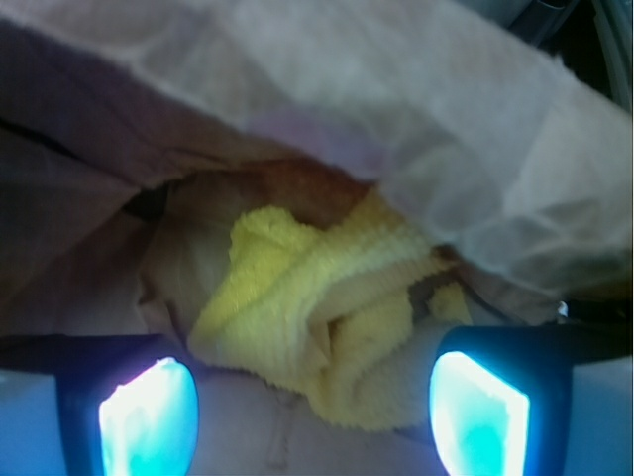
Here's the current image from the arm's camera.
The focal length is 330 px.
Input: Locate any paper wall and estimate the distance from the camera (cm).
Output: column 397, row 108, 2.9 centimeters
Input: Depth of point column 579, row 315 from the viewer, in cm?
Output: 10.3 centimeters
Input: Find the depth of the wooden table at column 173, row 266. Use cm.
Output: not in the image
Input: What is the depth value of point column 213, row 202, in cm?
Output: 11.6 centimeters
